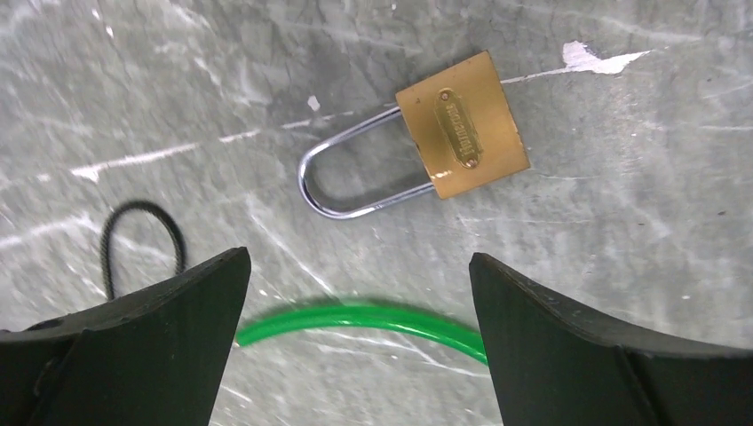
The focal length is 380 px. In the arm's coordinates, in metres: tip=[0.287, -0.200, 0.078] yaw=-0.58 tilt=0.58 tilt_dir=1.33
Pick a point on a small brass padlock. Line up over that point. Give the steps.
Small brass padlock: pixel (453, 106)
Spot straight below the gripper: (392, 207)
Error right in the image: about 0.030 m
Error up in the image: about 0.054 m
Image right, in the arm's axes = (cos(yaw), sin(yaw)) = (cos(-0.58), sin(-0.58)) = (0.836, -0.548)
Image up, in the arm's axes = (-sin(yaw), cos(yaw)) = (0.548, 0.836)
Move = error right * image right + error up * image up = 0.030 * (0.836, -0.548) + 0.054 * (0.548, 0.836) = (0.055, 0.029) m
Goal = tip + move = (0.287, -0.200) + (0.055, 0.029) = (0.342, -0.171) m
Distance to move = sqrt(0.055^2 + 0.029^2) = 0.062 m
Lined up already (within 0.02 m)? 0.062 >= 0.02, so no
